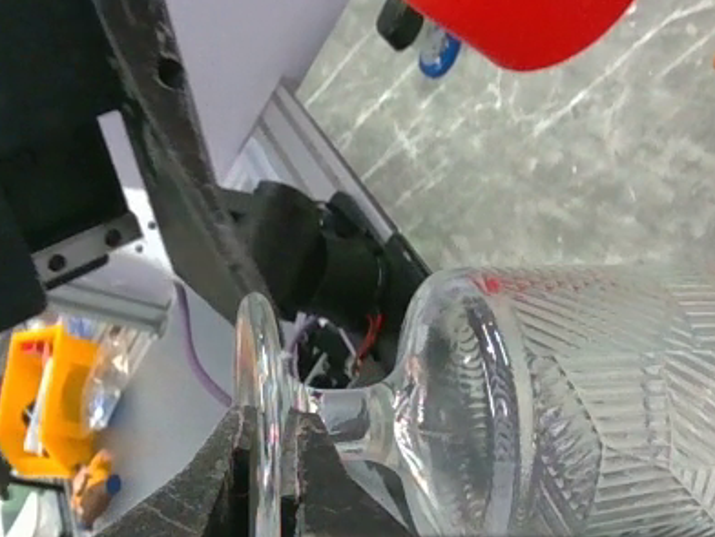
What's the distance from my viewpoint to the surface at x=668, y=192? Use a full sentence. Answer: The distance from the camera to the surface at x=668, y=192 is 0.450 m.
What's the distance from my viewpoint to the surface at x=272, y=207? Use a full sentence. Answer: The distance from the camera to the surface at x=272, y=207 is 0.523 m.
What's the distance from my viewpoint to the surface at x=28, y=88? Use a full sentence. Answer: The distance from the camera to the surface at x=28, y=88 is 0.217 m.
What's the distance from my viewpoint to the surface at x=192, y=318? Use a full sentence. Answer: The distance from the camera to the surface at x=192, y=318 is 0.830 m.
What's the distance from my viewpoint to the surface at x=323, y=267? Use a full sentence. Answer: The distance from the camera to the surface at x=323, y=267 is 0.559 m.
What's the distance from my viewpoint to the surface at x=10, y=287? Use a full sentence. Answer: The distance from the camera to the surface at x=10, y=287 is 0.231 m.
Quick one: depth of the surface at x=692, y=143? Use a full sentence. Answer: From the lens, the surface at x=692, y=143 is about 0.447 m away.
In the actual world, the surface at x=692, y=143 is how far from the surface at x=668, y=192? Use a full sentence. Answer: The surface at x=692, y=143 and the surface at x=668, y=192 are 0.029 m apart.
